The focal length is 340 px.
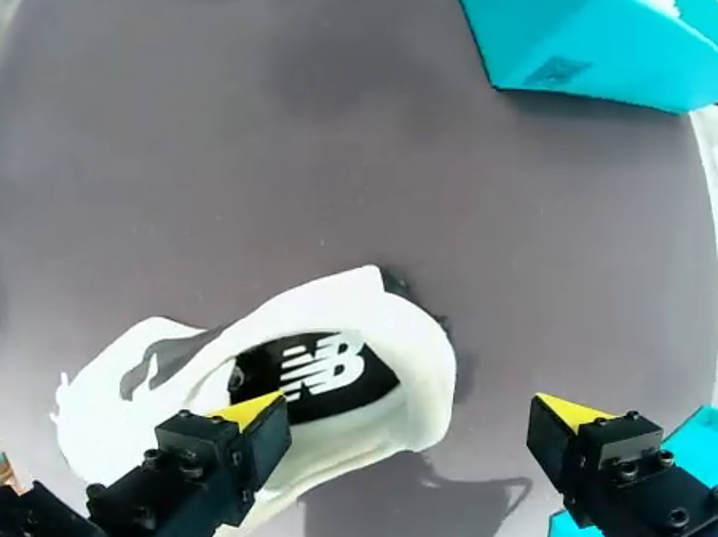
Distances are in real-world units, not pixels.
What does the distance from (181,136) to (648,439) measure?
0.942 ft

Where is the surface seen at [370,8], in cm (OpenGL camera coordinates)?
(0.0, 21.3, -21.6)

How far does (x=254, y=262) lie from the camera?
8.29 inches

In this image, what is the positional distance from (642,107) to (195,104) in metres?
0.428

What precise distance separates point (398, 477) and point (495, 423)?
0.086 metres

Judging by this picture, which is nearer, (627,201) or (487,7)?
(487,7)

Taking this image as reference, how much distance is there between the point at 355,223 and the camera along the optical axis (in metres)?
0.215

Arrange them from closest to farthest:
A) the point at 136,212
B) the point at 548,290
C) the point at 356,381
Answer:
the point at 356,381, the point at 136,212, the point at 548,290

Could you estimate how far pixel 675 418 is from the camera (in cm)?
24.5

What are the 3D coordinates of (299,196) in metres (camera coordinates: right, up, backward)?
(-0.039, 0.046, -0.213)

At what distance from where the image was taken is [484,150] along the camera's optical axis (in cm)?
22.2

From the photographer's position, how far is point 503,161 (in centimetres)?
22.3

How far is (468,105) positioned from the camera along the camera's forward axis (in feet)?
0.725

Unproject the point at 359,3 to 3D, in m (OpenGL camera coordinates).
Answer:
(-0.009, 0.218, -0.215)

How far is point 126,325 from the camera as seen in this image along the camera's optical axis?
203mm

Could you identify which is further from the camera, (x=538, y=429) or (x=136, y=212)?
(x=136, y=212)

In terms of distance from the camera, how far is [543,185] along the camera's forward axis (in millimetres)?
225

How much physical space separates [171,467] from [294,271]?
16.1 centimetres

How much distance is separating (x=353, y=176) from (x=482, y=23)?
167 mm

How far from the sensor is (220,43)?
20.7cm

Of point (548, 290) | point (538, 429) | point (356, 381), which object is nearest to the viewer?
point (538, 429)

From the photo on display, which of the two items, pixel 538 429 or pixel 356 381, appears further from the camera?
pixel 356 381

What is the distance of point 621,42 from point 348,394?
0.280m
